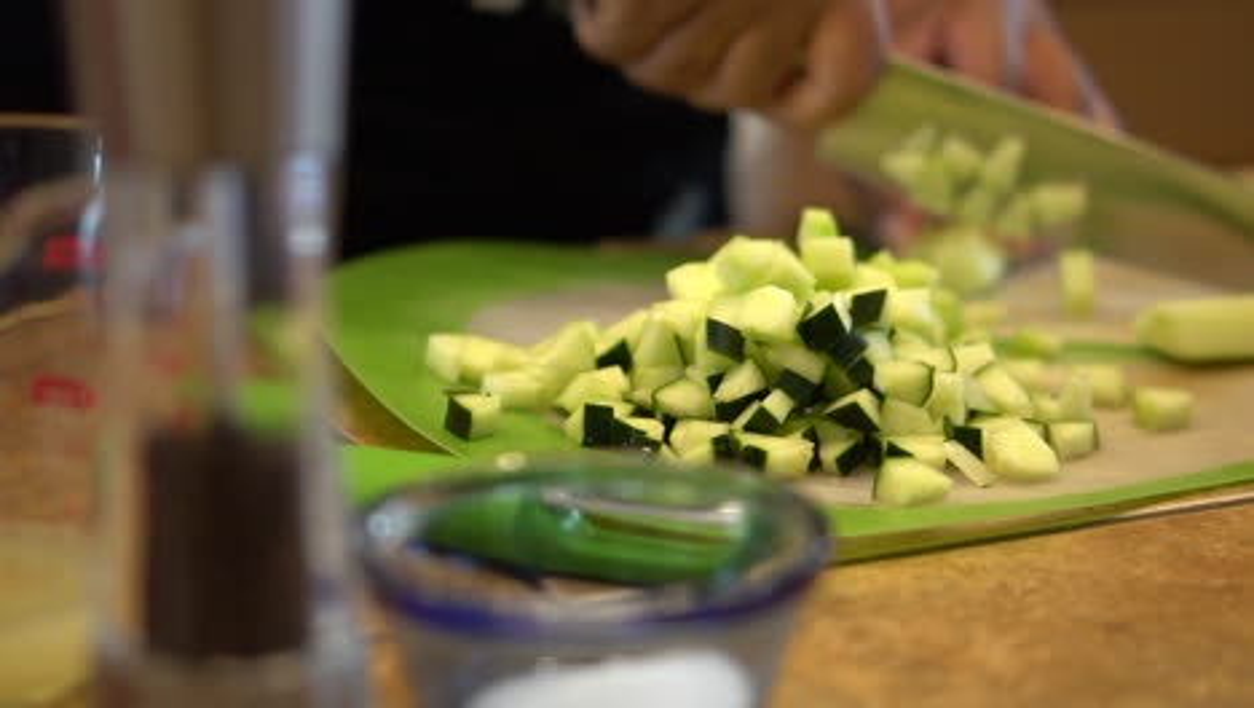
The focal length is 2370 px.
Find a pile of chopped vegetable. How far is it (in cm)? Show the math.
Location: (797, 376)
Endpoints: (427, 355), (1172, 403)
Apparent size = √((1172 − 427)² + (403 − 355)²) = 747 px
Physical size ≈ 20.0 cm
Distance from the camera = focal length × physical size ÷ apparent size = 2370 × 20.0 ÷ 747 = 63.5 cm
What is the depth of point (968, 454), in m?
0.617
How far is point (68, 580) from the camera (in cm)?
47.8
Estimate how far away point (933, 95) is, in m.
0.832
